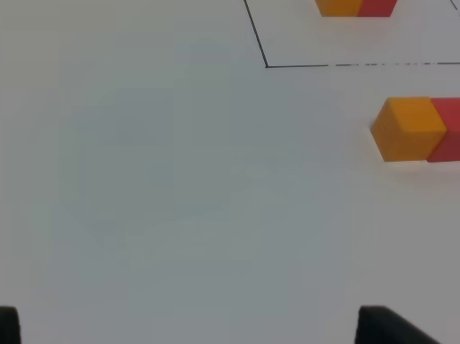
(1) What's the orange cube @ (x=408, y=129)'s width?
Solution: I'd estimate 5.1 cm.
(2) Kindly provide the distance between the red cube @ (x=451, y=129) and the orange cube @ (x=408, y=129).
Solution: I'd say 2.8 cm.
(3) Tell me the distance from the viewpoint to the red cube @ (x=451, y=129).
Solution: Maybe 36.8 cm.
